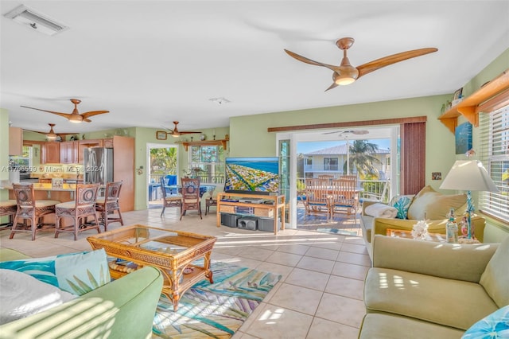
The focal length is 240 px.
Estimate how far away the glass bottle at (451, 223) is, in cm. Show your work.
Edges: (451, 208), (452, 243)
Real size ≈ 28.5 cm
Size in the image = √((452 - 451)² + (243 - 208)²) = 35 px
Distance = focal length · real size / size in the image = 240 · 28.5 / 35 = 195.4 cm
